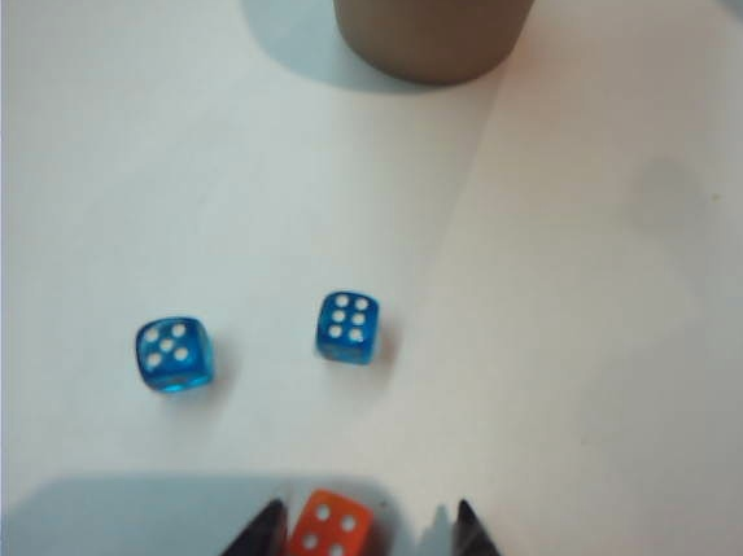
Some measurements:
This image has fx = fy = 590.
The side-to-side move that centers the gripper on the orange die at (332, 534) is 0.7cm left.
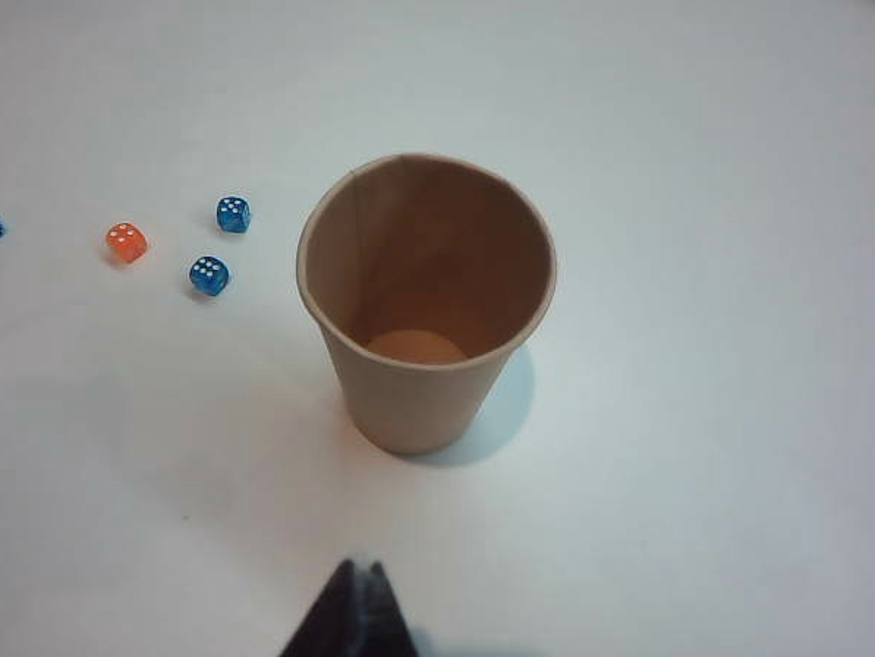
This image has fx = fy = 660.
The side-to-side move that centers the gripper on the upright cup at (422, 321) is 0.5cm right.
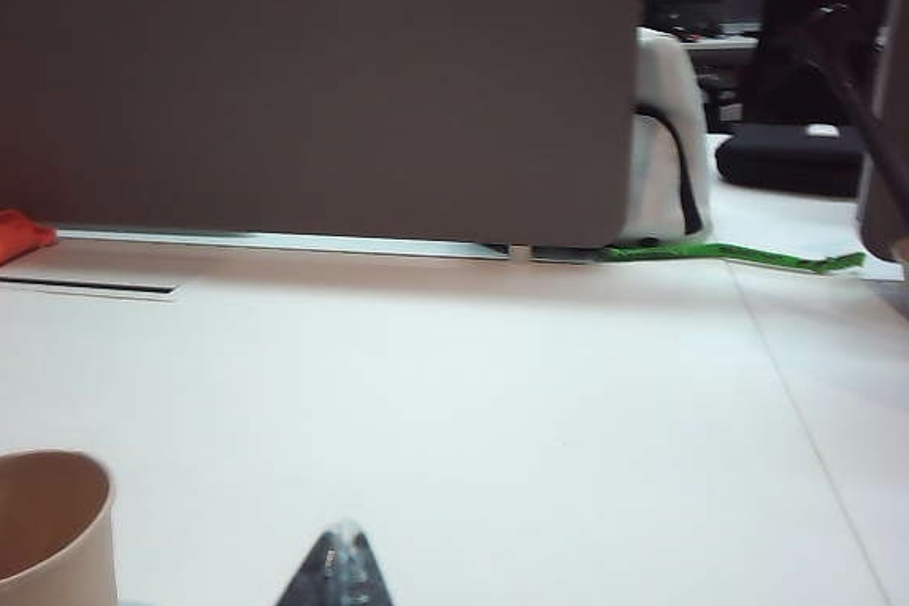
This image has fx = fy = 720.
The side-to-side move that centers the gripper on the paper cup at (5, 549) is 15.7cm left.
